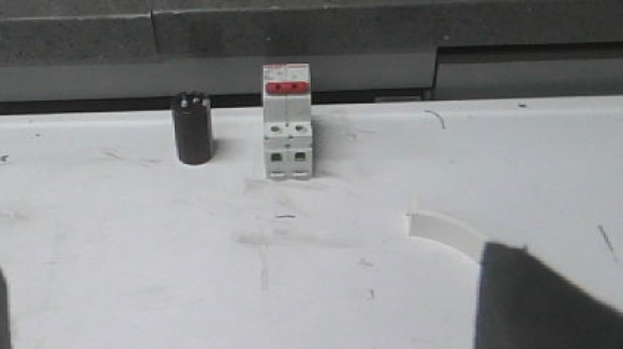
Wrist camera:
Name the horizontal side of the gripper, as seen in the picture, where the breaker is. Right
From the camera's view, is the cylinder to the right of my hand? No
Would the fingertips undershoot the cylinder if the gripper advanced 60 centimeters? No
